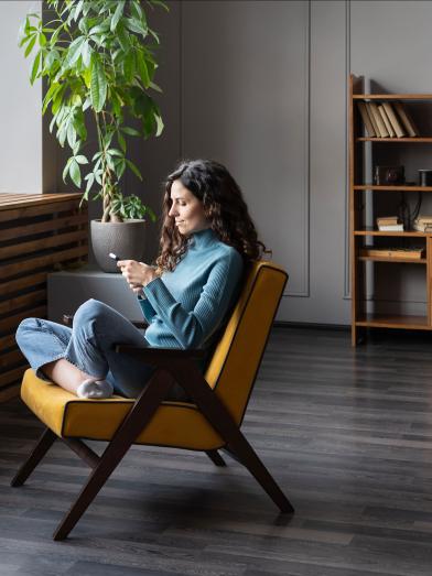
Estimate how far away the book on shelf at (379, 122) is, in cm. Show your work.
Opposite edges: (369, 102), (383, 137)
True span ≈ 22.7 cm
Span in the image = √((383 - 369)² + (137 - 102)²) = 38 px
Focal length ≈ 1020 px
Distance from the camera = focal length · true span / span in the image = 1020 · 22.7 / 38 = 609.3 cm
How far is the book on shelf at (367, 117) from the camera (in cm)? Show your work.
Opposite edges: (362, 102), (371, 137)
True span ≈ 21.7 cm
Span in the image = √((371 - 362)² + (137 - 102)²) = 36 px
Distance from the camera = focal length · true span / span in the image = 1020 · 21.7 / 36 = 614.8 cm
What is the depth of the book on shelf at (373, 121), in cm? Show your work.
Opposite edges: (369, 102), (377, 137)
True span ≈ 21.3 cm
Span in the image = √((377 - 369)² + (137 - 102)²) = 36 px
Distance from the camera = focal length · true span / span in the image = 1020 · 21.3 / 36 = 603.5 cm
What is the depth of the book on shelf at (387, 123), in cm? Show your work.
Opposite edges: (379, 104), (393, 137)
True span ≈ 21.0 cm
Span in the image = √((393 - 379)² + (137 - 104)²) = 36 px
Distance from the camera = focal length · true span / span in the image = 1020 · 21.0 / 36 = 595.0 cm
